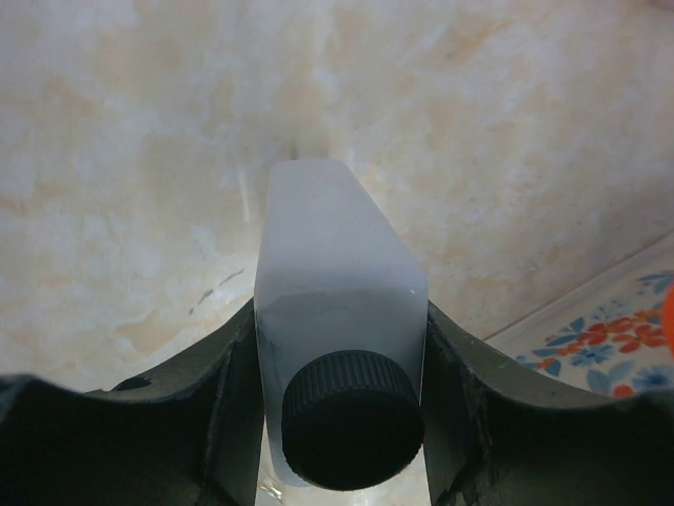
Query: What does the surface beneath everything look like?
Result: Cream and tan, mottled like marble
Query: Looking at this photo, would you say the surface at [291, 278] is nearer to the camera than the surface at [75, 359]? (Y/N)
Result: Y
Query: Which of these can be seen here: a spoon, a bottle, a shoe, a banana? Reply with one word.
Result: Bottle
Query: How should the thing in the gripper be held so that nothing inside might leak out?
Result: Upright, with the cap closed
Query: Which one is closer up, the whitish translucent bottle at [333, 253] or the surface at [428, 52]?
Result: The whitish translucent bottle at [333, 253]
